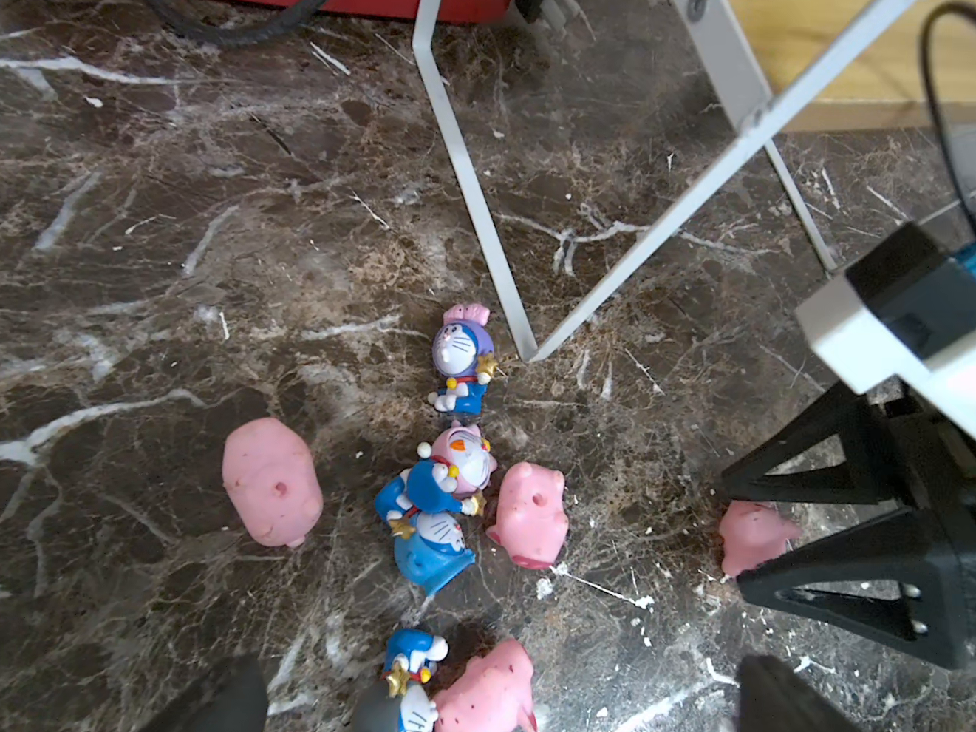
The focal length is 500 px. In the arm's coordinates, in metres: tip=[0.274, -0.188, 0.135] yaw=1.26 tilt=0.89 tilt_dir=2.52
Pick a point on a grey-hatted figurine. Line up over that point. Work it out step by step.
Grey-hatted figurine: pixel (396, 727)
Where the gripper would land: (399, 639)
Offset right in the image: about -0.001 m
Offset up in the image: about -0.026 m
Image right, in the arm's axes = (cos(yaw), sin(yaw)) = (cos(1.26), sin(1.26)) = (0.306, 0.952)
Image up, in the arm's axes = (-sin(yaw), cos(yaw)) = (-0.952, 0.306)
Move = offset right * image right + offset up * image up = -0.001 * (0.306, 0.952) + (-0.026) * (-0.952, 0.306) = (0.024, -0.009) m
Goal = tip + move = (0.274, -0.188) + (0.024, -0.009) = (0.298, -0.197) m
Distance to move = sqrt(0.024^2 + (-0.009)^2) = 0.026 m
Already lined up (within 0.02 m)? 0.026 >= 0.02, so no
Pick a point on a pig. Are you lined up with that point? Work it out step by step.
Pig: pixel (485, 707)
Where the gripper would land: (399, 639)
Offset right in the image: about 0.031 m
Offset up in the image: about -0.022 m
Image right, in the arm's axes = (cos(yaw), sin(yaw)) = (cos(1.26), sin(1.26)) = (0.306, 0.952)
Image up, in the arm's axes = (-sin(yaw), cos(yaw)) = (-0.952, 0.306)
Move = offset right * image right + offset up * image up = 0.031 * (0.306, 0.952) + (-0.022) * (-0.952, 0.306) = (0.030, 0.023) m
Goal = tip + move = (0.274, -0.188) + (0.030, 0.023) = (0.304, -0.165) m
Distance to move = sqrt(0.030^2 + 0.023^2) = 0.038 m
Lined up (within 0.02 m)? 0.038 >= 0.02, so no
